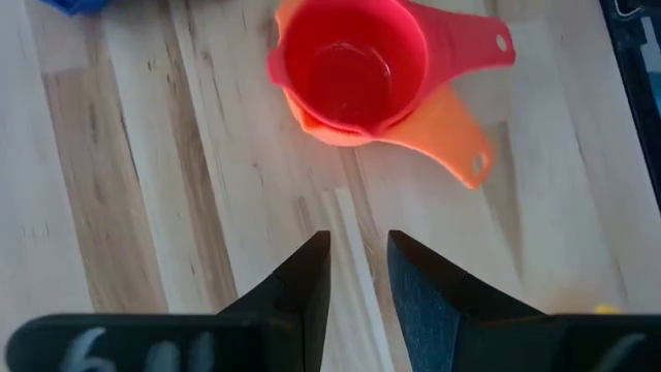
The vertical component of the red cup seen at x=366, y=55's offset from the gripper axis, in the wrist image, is 6 centimeters up.
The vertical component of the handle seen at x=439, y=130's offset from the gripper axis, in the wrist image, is 2 centimeters up.
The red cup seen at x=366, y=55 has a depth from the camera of 22 centimeters.
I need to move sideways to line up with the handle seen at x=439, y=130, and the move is 5 centimeters to the right.
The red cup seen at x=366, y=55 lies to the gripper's right.
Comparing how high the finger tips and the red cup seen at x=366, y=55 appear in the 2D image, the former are lower.
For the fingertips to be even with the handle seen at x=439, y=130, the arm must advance 9 centimeters.
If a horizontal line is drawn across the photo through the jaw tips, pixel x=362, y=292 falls below it.
